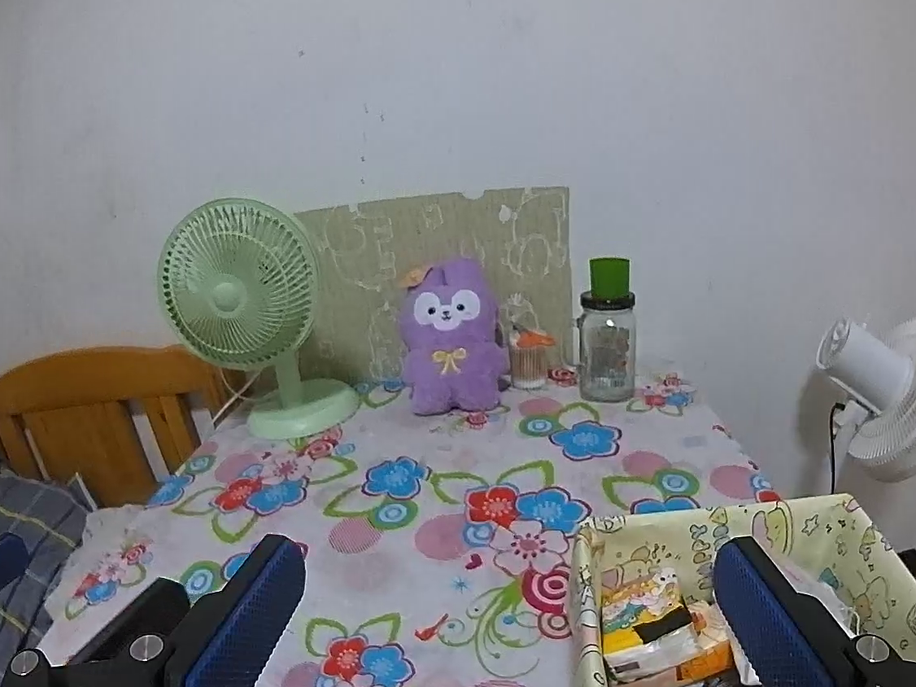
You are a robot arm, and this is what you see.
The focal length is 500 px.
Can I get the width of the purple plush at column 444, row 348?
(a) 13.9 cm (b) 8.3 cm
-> a
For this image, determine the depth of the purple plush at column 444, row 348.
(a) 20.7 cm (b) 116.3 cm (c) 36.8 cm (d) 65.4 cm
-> d
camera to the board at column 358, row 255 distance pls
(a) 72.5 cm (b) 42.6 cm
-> a
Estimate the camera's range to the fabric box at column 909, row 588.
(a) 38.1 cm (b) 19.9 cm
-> b
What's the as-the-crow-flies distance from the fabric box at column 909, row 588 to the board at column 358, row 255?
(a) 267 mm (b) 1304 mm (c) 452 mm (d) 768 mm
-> d
